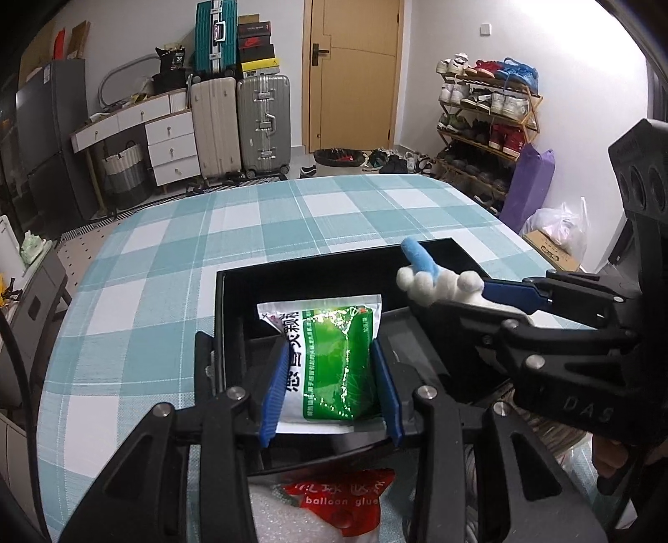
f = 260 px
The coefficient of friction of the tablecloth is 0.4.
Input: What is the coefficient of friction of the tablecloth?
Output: The coefficient of friction of the tablecloth is 0.4.
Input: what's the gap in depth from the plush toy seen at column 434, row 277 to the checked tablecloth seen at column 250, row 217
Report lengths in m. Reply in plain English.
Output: Depth-wise, the checked tablecloth seen at column 250, row 217 exceeds the plush toy seen at column 434, row 277 by 0.215 m.
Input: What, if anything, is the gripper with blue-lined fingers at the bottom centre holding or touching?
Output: A green and white packet
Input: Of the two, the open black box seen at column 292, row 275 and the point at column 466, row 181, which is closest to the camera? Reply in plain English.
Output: Of the open black box seen at column 292, row 275 and the point at column 466, row 181, the one in front from the camera's view is the open black box seen at column 292, row 275.
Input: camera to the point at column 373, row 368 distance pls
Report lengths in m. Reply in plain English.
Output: The depth of the point at column 373, row 368 is 0.115 m.
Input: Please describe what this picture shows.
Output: The picture shows black gripper devices working over an open container on a cloth-covered table, in a room with suitcases, drawers and a rack of footwear.
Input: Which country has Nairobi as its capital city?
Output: Nairobi is the capital city of Kenya.
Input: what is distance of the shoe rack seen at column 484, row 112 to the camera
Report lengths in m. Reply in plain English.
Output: The shoe rack seen at column 484, row 112 sits 1.015 m from the camera.
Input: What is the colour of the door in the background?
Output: Light wood brown
